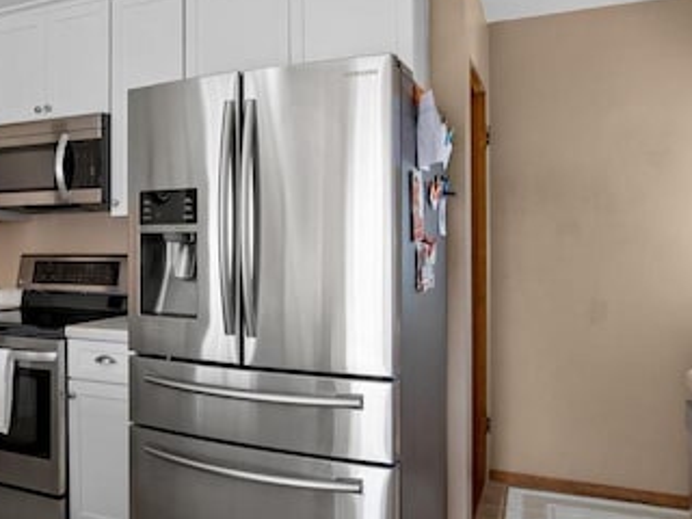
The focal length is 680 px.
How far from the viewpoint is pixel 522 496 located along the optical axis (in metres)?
3.66

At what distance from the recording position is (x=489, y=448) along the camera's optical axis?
3.87 m

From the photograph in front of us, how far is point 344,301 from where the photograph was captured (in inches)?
80.5

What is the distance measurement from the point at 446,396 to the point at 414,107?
45.9 inches

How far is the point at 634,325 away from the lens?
3703mm

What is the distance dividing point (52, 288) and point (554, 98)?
9.10 feet

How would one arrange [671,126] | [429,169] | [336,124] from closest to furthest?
[336,124]
[429,169]
[671,126]

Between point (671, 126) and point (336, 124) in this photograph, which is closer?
point (336, 124)

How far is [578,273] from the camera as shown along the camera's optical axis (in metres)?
3.76

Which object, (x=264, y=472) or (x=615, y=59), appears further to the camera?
(x=615, y=59)

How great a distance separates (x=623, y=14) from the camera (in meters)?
3.70

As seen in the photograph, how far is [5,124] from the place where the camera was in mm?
3152

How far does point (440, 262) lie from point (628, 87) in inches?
65.3

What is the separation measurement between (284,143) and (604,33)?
230 centimetres

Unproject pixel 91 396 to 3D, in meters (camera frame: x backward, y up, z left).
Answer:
(-2.60, -0.55, 1.02)

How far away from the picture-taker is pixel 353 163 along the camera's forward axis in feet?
6.70

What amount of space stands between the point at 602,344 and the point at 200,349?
7.63 ft

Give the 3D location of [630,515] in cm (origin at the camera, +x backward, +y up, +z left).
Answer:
(-348, -118, -127)

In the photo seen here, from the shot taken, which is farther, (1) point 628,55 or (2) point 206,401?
(1) point 628,55

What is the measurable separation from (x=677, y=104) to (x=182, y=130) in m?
2.56

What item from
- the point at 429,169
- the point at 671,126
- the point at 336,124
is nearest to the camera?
the point at 336,124

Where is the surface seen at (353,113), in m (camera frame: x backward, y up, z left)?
(-2.04, 0.43, -0.01)

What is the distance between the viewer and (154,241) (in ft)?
7.61
